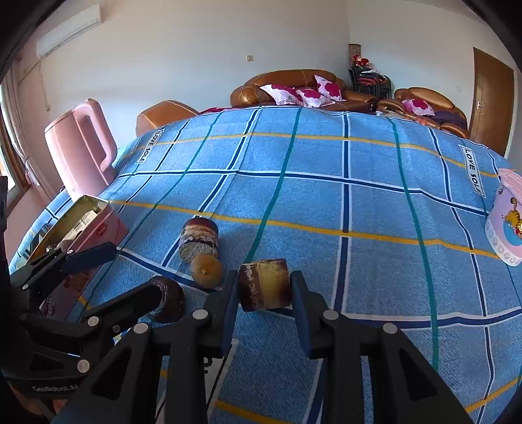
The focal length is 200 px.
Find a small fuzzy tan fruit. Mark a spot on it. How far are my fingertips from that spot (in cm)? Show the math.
Where the fingertips would meet: pixel (264, 279), depth ≈ 12.9 cm
Small fuzzy tan fruit: pixel (205, 267), depth ≈ 14.2 cm
Ahead = object depth − fingertip depth = 14.2 − 12.9 = 1.3 cm
Right of the fingertips ≈ -4.4 cm
Down from the fingertips ≈ -0.5 cm
Total distance = √(ahead² + right² + down²) = √(1.3² + (-4.4)² + (-0.5)²) = 4.6 cm
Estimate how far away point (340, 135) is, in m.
0.253
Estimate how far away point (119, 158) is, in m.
0.415
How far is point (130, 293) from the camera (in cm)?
8.9
